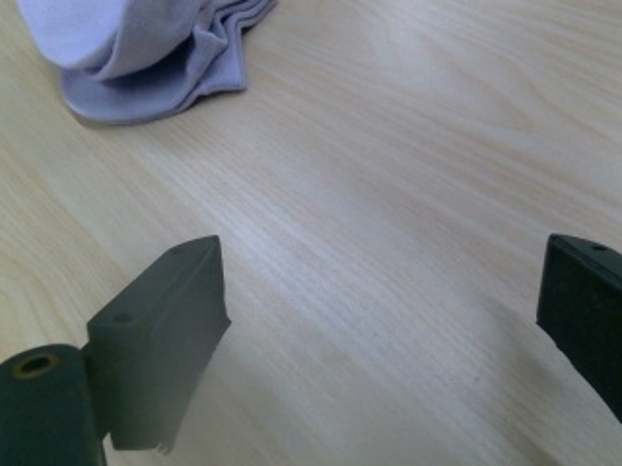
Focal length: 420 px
The surface at column 510, row 389 lies at roughly 0.106 meters from the camera.
In camera coordinates, the surface at column 613, row 99 has a depth of 0.149 meters.
In this image, the depth of the surface at column 438, row 181 is roughly 0.141 meters.
